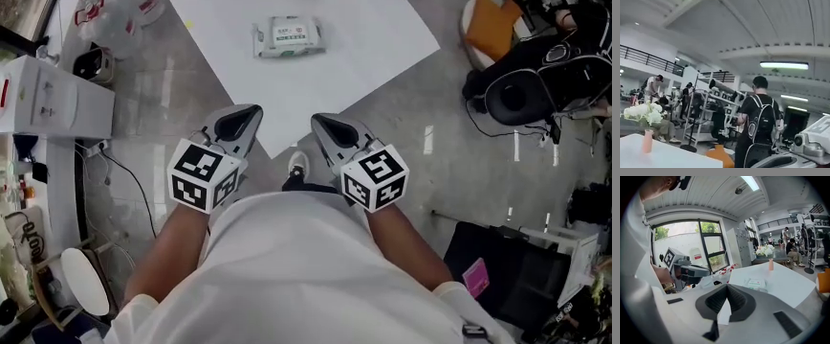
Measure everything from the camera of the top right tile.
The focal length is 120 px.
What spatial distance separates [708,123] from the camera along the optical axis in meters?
3.322

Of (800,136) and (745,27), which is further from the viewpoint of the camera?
(745,27)

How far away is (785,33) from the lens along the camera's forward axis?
2.534 metres

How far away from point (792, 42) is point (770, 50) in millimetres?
553

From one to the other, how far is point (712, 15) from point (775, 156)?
2.764 m

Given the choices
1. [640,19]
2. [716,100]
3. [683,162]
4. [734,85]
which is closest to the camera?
[683,162]

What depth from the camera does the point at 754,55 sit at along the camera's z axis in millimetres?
3459

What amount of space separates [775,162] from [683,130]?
3684 mm

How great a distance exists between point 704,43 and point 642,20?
1811mm

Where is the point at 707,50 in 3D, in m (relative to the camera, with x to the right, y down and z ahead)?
(-0.514, -1.043, 3.780)

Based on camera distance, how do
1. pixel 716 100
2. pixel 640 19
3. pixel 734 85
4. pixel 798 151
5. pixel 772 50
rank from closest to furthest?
1. pixel 798 151
2. pixel 640 19
3. pixel 772 50
4. pixel 716 100
5. pixel 734 85

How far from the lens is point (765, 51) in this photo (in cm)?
316.1

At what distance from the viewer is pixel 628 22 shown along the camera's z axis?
16.359 feet

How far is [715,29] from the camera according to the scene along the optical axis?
2920mm

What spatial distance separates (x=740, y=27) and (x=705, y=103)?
2.037 meters

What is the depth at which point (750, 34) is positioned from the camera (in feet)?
9.478

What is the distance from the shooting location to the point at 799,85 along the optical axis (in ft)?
14.775

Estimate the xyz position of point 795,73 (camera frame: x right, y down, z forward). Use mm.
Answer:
(2415, -464, 4082)

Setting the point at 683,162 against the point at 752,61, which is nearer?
the point at 683,162

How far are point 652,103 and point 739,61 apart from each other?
12.378 feet

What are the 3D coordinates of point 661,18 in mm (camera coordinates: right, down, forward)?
(-1374, -1663, 2549)

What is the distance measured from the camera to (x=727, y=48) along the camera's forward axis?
374.8 centimetres

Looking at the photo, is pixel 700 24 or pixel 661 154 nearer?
pixel 661 154
